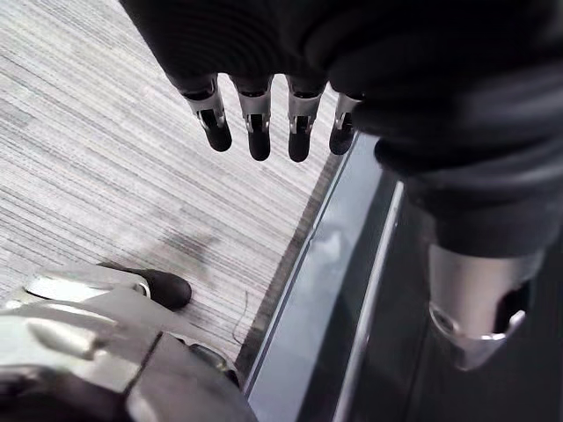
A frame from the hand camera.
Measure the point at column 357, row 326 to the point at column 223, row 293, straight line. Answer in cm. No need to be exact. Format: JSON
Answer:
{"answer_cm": 29}
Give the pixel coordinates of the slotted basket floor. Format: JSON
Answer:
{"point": null}
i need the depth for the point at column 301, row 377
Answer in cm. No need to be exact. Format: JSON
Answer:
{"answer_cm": 48}
